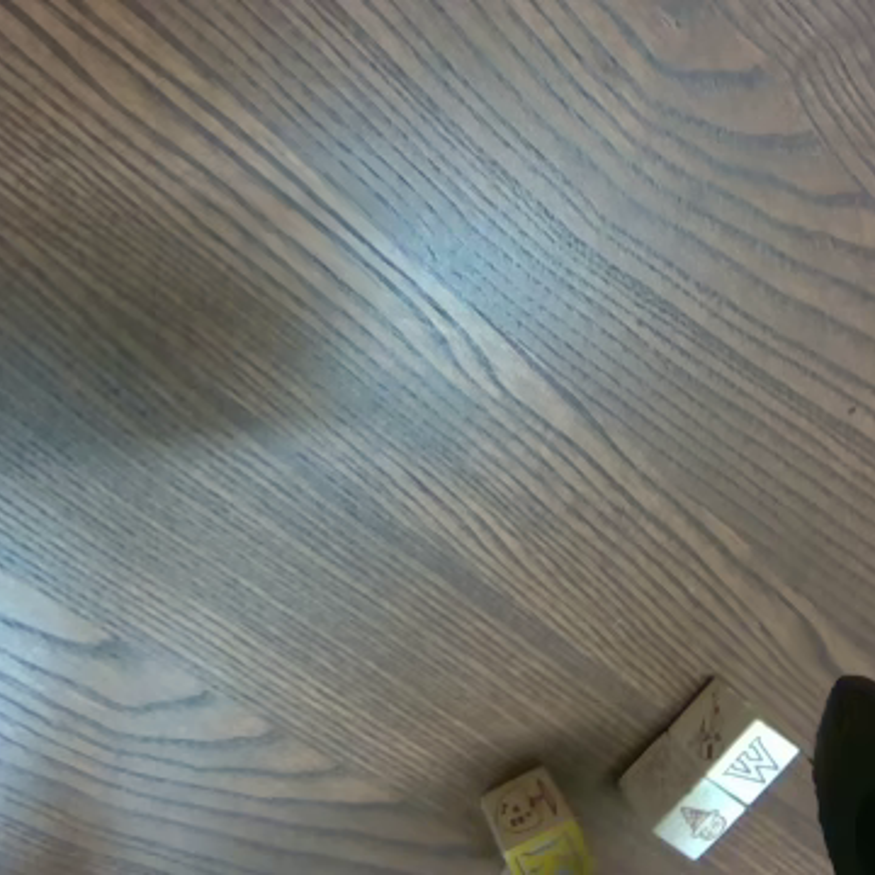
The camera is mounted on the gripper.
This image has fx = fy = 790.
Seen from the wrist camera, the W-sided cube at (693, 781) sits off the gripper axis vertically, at 0.179 m down.
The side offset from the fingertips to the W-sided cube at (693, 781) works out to 0.116 m to the right.
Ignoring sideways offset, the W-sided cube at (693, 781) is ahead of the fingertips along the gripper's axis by 0.143 m.
